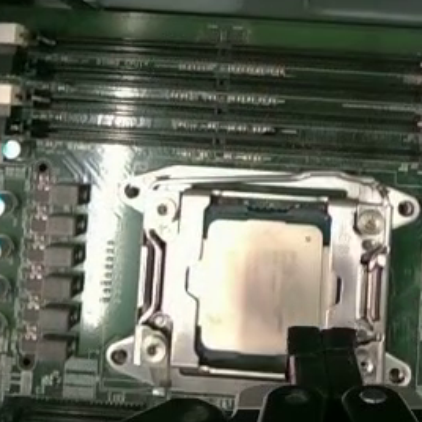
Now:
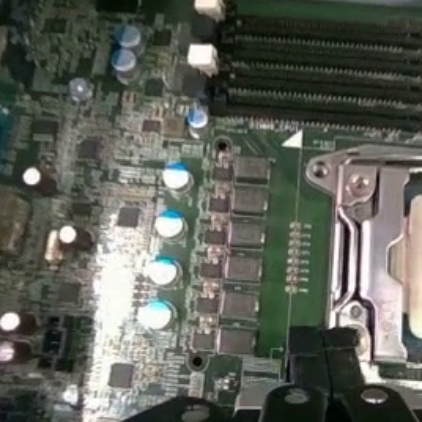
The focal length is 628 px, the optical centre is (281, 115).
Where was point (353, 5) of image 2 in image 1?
[170, 15]
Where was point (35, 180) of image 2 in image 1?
out of view
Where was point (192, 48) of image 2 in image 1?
out of view
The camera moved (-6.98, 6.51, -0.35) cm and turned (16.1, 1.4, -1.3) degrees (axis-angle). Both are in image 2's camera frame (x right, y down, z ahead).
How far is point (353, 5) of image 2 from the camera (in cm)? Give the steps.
In image 1: (170, 15)
Lens distortion: small
With the camera's turn undone = (170, 15) rotated by (-16.1, -1.4, 1.3) degrees = (155, 190)
Parallax in x = 155 - 353 = -198 px
Pixels from centre = 155 - 281 = -126 px
Depth = (focal length * move right - pixels from centre * move ahead) / parallax = (628 * (-6.98) - (-126) * (-0.35)) / (-198) = (-4383.44 - 44.1) / (-198) = -4427.54 / (-198) = 22.4 cm
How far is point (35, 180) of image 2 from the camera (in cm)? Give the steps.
In image 1: out of view, so can't triangulate
Depth ~ 18.6 cm
